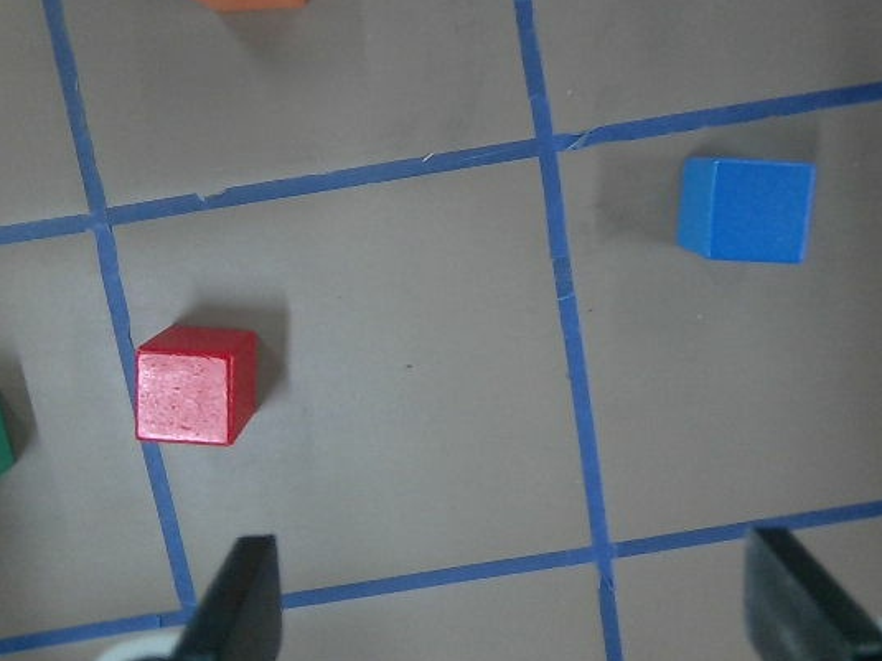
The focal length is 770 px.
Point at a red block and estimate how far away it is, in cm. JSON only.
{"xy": [195, 371], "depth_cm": 37.7}
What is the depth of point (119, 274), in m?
0.421
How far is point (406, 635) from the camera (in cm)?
45.6
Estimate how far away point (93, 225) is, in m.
0.416
